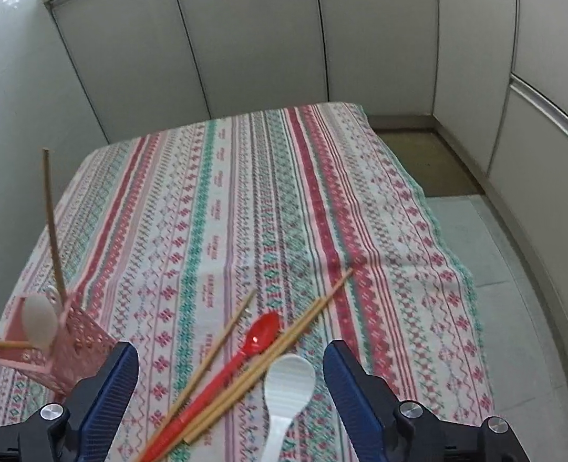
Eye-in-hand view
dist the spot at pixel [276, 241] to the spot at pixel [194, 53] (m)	0.795
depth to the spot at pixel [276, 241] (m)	0.390
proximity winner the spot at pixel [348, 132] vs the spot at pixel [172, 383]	spot at pixel [172, 383]
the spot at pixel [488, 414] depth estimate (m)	0.225
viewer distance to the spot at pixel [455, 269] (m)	0.335
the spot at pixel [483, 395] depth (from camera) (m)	0.238
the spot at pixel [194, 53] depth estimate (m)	0.881
